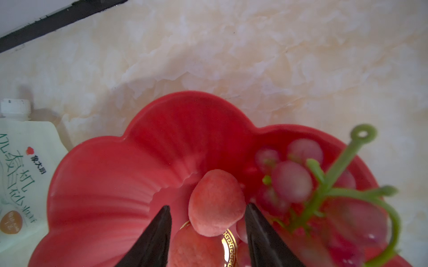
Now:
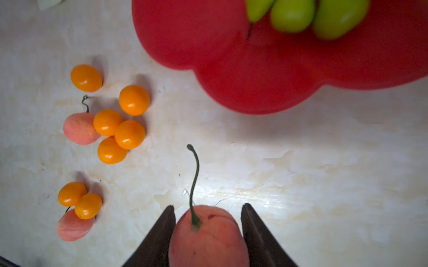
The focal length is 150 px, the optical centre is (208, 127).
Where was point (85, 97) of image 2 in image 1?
out of view
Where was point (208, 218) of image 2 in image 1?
moved
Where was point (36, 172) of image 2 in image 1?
out of view
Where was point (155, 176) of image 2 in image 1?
out of view
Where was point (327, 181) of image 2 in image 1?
out of view
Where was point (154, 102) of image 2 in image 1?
out of view
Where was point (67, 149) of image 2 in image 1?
out of view
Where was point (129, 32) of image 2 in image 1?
out of view
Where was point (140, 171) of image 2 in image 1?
out of view
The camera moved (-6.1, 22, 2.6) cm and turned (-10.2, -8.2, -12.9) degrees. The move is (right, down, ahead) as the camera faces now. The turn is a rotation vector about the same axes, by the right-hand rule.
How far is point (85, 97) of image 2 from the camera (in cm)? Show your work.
Same point in image 1: out of view, so can't triangulate
Depth by eye ≈ 22.1 cm
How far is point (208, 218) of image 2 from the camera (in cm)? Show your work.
Same point in image 1: it moved, so can't triangulate
Depth by eye ≈ 7.9 cm
